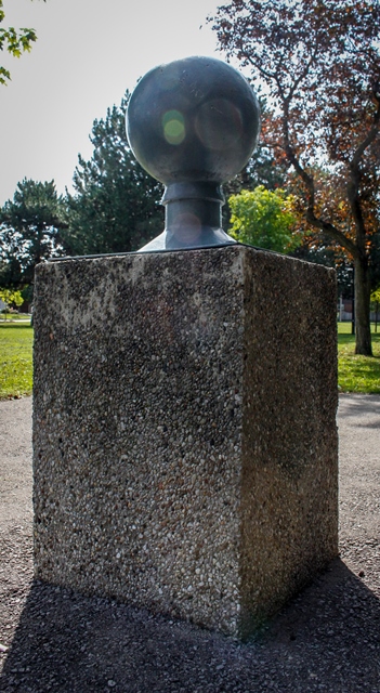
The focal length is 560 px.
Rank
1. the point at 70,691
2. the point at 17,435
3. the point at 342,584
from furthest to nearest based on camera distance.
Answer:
the point at 17,435
the point at 342,584
the point at 70,691

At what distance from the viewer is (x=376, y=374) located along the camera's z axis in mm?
11453

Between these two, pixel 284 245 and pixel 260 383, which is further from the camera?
pixel 284 245

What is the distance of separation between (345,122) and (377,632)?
1463 cm

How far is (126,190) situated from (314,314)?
26.4 m

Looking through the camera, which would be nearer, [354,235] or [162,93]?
[162,93]

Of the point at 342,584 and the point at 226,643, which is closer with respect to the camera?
the point at 226,643

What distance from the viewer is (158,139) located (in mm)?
2475

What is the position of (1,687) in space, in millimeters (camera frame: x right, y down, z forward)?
(-610, 1103, 1830)

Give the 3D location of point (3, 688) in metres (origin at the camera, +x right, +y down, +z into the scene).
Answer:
(-0.60, 1.10, 1.82)

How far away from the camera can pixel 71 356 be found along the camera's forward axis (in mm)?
2445

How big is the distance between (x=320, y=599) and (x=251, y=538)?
0.59m

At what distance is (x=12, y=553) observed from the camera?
289cm

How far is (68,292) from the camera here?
2.46 meters

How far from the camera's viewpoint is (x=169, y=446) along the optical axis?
2189 millimetres

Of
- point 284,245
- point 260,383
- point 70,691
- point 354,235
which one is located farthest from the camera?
point 284,245

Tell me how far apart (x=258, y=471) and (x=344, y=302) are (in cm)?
7828

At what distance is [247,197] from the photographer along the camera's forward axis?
22.9 metres

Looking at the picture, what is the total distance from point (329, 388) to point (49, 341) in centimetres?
136

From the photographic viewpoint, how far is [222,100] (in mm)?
2400

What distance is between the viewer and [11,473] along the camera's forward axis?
14.5ft

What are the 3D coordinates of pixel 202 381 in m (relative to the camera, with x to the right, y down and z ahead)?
(0.05, 0.13, 2.12)

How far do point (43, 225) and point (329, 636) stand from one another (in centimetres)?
4577
